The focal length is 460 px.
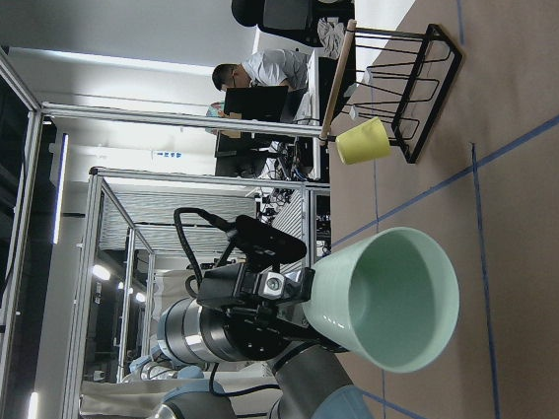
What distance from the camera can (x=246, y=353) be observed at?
0.463 metres

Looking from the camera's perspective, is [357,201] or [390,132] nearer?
[390,132]

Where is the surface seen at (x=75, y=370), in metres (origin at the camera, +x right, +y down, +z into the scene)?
(-0.735, 0.580, 1.648)

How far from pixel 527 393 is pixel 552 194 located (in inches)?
9.62

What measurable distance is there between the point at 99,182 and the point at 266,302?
1679 mm

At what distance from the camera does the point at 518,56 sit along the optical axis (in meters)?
0.597

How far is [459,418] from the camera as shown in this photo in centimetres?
69.2

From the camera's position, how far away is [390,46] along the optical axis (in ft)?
3.400

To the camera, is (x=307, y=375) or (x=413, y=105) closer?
(x=307, y=375)

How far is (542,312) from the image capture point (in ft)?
1.746

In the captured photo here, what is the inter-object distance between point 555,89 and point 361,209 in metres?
0.681

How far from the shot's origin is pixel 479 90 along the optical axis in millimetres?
681

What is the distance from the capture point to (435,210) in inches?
31.44

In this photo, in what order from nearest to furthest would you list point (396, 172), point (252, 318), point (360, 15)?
1. point (252, 318)
2. point (396, 172)
3. point (360, 15)

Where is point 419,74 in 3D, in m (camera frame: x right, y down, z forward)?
(0.271, -0.262, 0.882)

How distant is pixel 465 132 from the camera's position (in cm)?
71.3

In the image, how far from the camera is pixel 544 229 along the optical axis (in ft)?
1.752

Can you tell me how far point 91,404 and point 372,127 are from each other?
155.7cm

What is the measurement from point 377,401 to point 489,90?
708 millimetres

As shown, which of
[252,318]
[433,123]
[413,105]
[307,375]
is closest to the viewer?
[252,318]

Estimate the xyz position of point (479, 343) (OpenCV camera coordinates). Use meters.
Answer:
(0.289, 0.194, 0.653)

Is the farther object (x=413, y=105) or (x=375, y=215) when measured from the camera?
(x=375, y=215)

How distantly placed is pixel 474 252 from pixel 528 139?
0.611 feet
